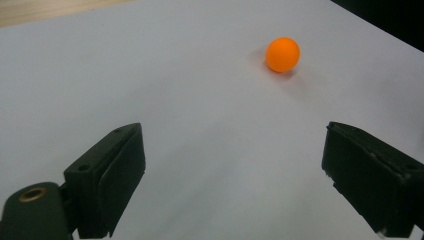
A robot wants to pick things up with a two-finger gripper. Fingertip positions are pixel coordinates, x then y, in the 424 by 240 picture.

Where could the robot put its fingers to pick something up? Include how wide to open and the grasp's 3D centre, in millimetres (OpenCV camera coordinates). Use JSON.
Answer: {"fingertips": [[247, 59], [307, 66]], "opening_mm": 79, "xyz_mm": [81, -70, 265]}

